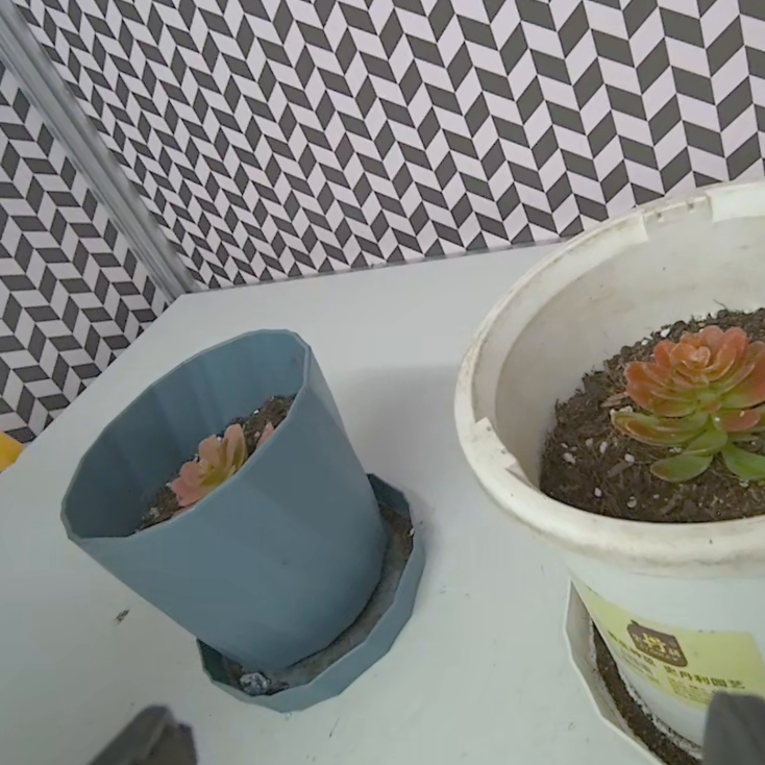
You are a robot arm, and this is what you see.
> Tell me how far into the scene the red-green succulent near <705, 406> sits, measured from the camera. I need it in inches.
9.4
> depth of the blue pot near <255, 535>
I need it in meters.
0.299
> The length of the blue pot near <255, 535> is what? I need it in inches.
7.3
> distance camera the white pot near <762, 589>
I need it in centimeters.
17.4
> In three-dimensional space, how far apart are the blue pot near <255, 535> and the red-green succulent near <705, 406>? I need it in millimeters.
185
